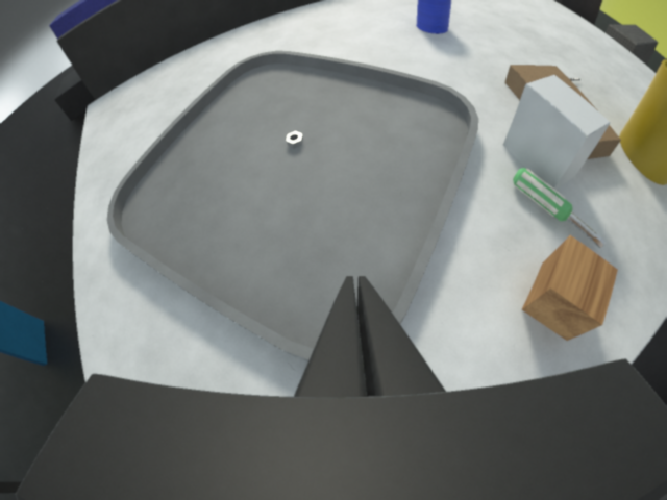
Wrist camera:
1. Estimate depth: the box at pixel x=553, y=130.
19.7 centimeters
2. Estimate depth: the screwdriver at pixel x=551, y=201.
21.3 centimeters
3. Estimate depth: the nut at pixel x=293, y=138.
27.6 centimeters
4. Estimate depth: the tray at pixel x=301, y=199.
24.8 centimeters
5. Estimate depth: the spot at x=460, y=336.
19.4 centimeters
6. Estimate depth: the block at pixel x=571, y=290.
15.5 centimeters
